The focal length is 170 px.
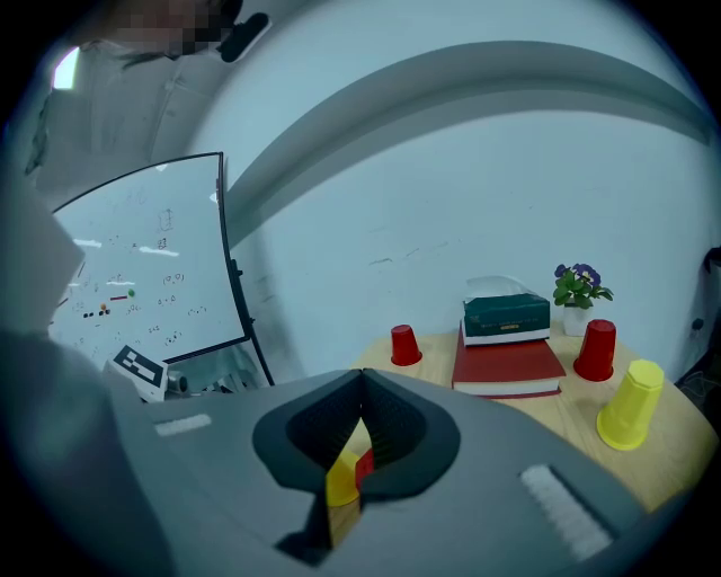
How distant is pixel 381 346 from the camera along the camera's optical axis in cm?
46.7

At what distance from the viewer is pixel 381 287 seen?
1.739 ft

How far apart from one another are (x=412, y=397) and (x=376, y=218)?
0.503 m

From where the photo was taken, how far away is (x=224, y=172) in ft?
1.925

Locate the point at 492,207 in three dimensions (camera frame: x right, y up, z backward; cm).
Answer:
(33.7, 20.4, -36.1)

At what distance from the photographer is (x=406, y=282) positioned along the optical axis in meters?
0.495

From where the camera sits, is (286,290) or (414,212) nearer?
(414,212)

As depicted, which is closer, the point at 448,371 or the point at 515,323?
the point at 515,323

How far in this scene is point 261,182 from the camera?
0.623 meters

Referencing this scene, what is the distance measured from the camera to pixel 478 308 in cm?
27.3

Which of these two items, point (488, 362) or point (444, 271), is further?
point (444, 271)

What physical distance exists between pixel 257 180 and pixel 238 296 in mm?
505

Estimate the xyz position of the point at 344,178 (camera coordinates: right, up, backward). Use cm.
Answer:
(-6.9, 36.5, -52.2)

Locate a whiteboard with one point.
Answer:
(135,271)

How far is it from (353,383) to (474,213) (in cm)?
48.7

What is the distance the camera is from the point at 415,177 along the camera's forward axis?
433 millimetres

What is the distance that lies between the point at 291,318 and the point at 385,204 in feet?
2.012

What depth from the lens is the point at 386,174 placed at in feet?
1.519
